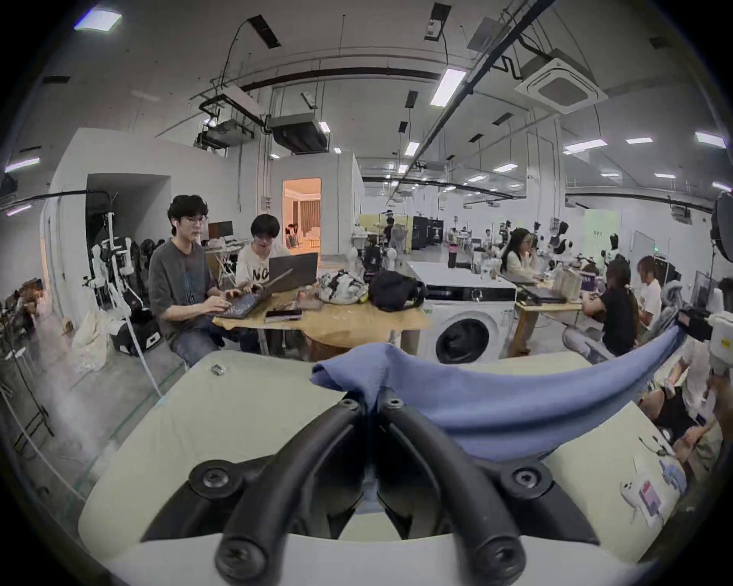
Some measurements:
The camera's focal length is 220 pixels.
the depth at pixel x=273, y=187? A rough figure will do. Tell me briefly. I'd estimate 512 cm.
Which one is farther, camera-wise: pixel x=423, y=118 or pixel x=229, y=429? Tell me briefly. Pixel x=423, y=118 is the farther one.
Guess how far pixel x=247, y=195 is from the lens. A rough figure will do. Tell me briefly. Roughly 465 cm from the viewpoint.
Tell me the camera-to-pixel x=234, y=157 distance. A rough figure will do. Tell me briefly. 420 cm.
